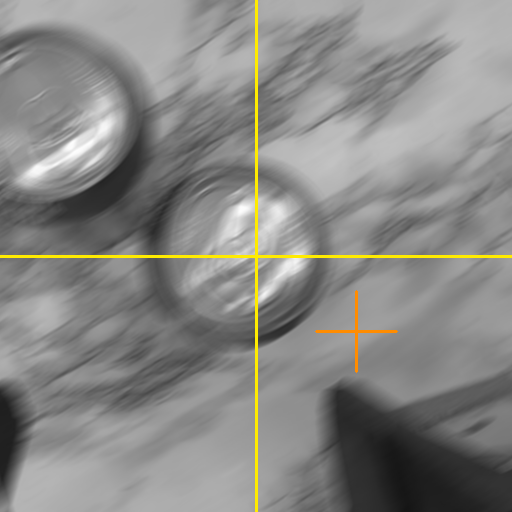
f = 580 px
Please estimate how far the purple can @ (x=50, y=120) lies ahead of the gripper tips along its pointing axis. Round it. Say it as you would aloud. Three inches
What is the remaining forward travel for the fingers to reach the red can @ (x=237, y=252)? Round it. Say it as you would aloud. Two inches
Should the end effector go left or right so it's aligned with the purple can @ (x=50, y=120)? Left
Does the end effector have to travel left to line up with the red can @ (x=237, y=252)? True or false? False
